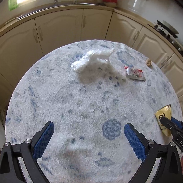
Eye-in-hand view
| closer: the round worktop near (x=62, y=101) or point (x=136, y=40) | the round worktop near (x=62, y=101) |
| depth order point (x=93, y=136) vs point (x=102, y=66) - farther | point (x=102, y=66) |
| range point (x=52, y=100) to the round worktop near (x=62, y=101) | 2.2 cm |
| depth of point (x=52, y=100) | 15.4 cm |
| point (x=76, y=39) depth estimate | 79.8 cm |
